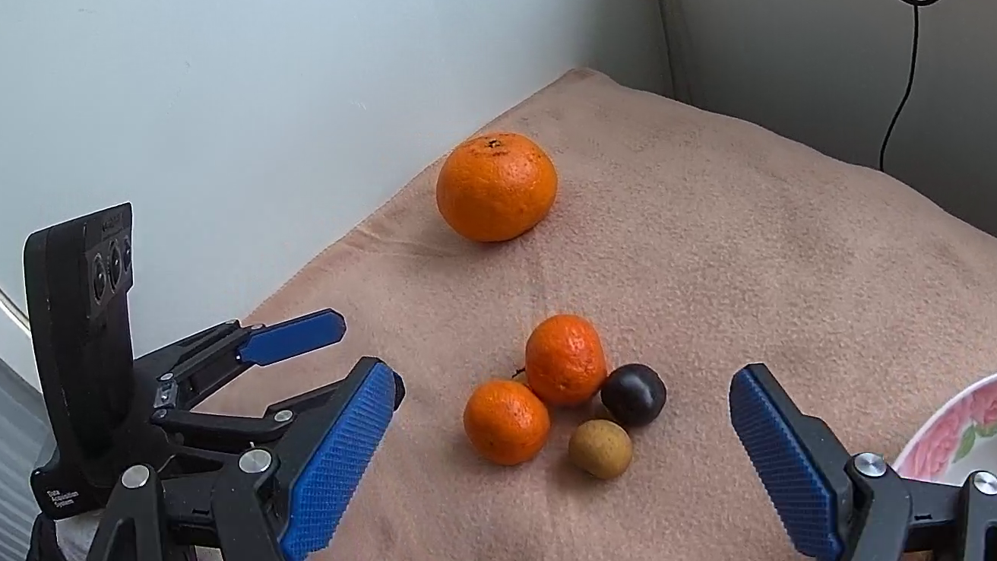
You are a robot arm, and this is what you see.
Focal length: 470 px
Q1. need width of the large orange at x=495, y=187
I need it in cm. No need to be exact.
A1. Somewhere near 7 centimeters.

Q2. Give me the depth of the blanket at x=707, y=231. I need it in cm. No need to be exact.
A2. About 25 centimeters from the camera.

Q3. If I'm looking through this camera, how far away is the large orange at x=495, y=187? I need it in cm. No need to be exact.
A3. 26 centimeters.

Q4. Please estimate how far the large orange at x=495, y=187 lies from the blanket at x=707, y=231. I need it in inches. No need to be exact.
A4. Around 5 inches.

